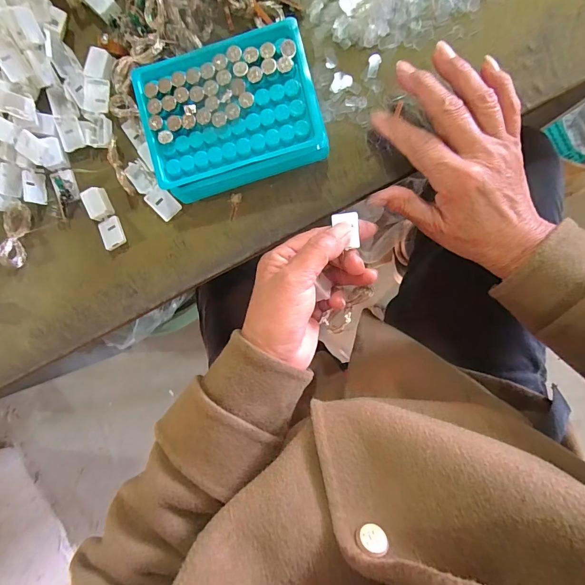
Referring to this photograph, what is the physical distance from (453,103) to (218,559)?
0.314 m

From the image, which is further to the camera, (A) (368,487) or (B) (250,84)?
(B) (250,84)

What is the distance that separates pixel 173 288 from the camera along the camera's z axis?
1.046ft

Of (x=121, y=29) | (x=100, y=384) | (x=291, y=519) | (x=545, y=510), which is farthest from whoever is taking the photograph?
(x=100, y=384)

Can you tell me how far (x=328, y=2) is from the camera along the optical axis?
0.942ft

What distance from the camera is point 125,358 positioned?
3.559 ft

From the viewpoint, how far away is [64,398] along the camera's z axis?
1.100 metres

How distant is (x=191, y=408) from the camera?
0.252 meters

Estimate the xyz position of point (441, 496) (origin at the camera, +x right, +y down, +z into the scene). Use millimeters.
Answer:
(74, 102, 179)

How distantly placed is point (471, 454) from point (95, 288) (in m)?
0.316

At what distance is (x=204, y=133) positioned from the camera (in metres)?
0.275

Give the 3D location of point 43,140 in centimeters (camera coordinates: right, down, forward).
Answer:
(-20.9, -12.8, 30.2)

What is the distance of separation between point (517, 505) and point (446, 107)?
24.0 cm

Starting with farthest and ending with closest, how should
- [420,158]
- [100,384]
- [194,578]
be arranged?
[100,384], [420,158], [194,578]

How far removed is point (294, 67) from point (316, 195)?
0.307 feet

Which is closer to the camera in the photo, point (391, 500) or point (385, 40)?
point (391, 500)

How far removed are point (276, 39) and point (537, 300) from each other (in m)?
0.273

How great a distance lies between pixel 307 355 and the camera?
0.278 m

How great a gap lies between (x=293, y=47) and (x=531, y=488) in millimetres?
305

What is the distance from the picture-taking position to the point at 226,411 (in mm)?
246

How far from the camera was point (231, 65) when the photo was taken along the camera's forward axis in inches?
10.42

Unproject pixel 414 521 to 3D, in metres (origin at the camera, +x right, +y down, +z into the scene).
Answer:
(0.062, 0.116, 0.183)

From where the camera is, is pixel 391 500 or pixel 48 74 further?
pixel 48 74
